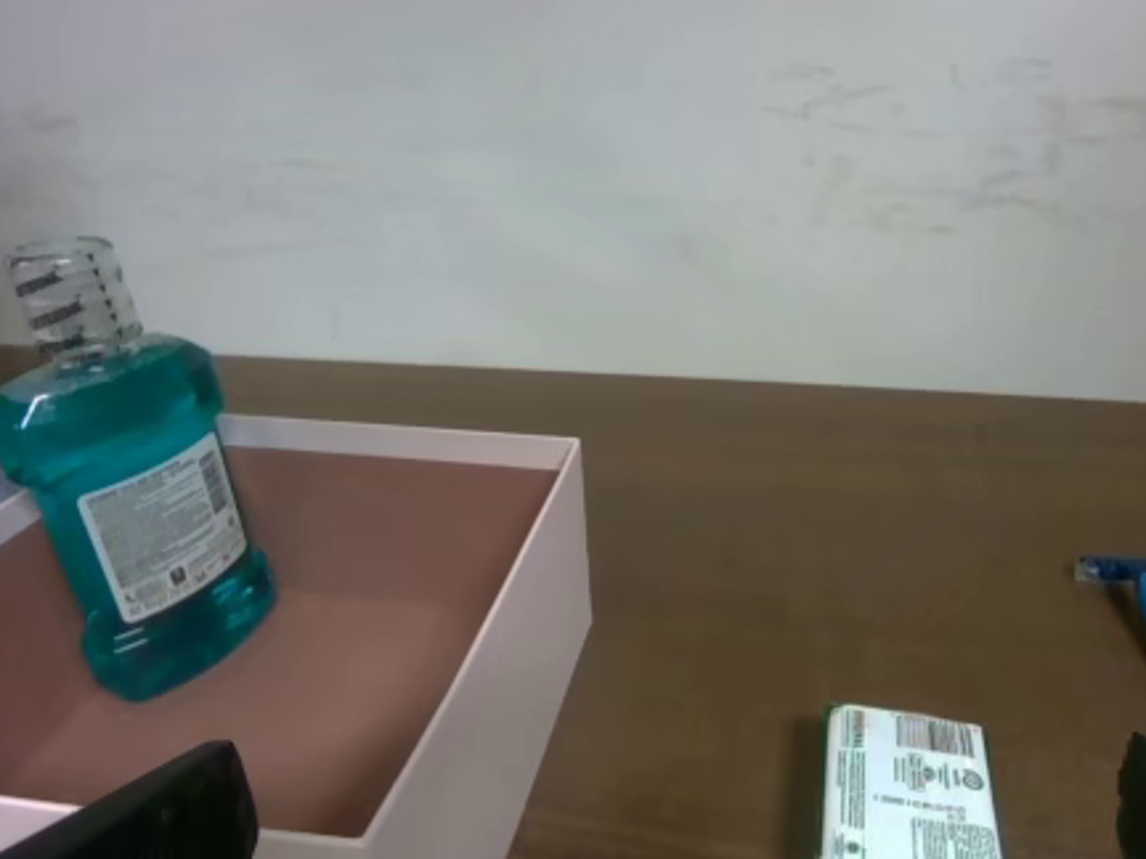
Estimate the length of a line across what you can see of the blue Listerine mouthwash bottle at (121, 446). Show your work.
Actual size ≈ 17.4 cm
Edges: (33, 244), (216, 662)
Apparent size = √((216 − 33)² + (662 − 244)²) = 456 px
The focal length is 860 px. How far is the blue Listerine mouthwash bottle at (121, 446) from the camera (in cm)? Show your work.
Distance from the camera = focal length × actual size / apparent size = 860 × 17.4 / 456 = 32.8 cm
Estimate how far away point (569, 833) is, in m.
0.292
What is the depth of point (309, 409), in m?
0.594
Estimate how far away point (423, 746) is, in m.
0.207
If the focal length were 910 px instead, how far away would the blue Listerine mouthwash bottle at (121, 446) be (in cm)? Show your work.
Distance from the camera = focal length × actual size / apparent size = 910 × 17.4 / 456 = 34.7 cm
